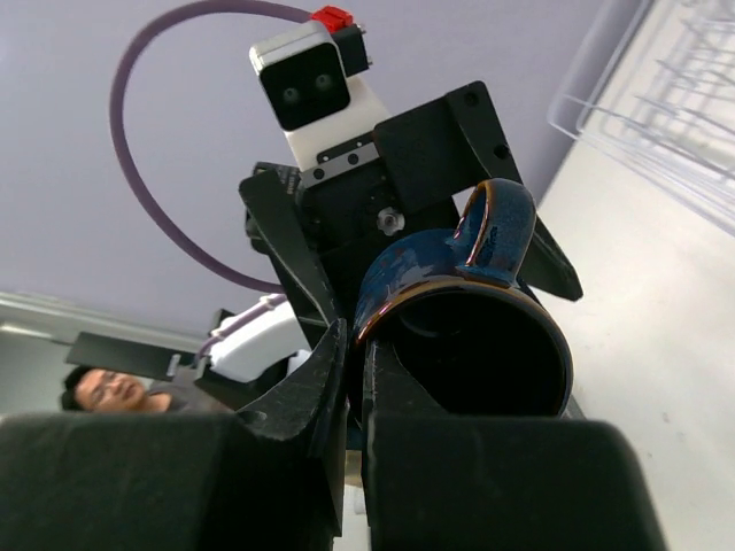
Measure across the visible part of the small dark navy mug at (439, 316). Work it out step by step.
True span ≈ 5.0 cm
Endpoints: (355, 337), (532, 295)
Apparent span = sqrt((532 - 355)^2 + (337 - 295)^2) = 182 px
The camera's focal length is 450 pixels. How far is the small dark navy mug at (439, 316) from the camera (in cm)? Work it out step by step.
Distance = focal length * true span / apparent span = 450 * 5.0 / 182 = 12.4 cm
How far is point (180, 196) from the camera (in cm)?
72.1
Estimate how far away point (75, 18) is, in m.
0.581
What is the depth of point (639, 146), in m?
0.548
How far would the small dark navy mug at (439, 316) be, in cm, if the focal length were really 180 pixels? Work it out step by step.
Distance = focal length * true span / apparent span = 180 * 5.0 / 182 = 4.9 cm
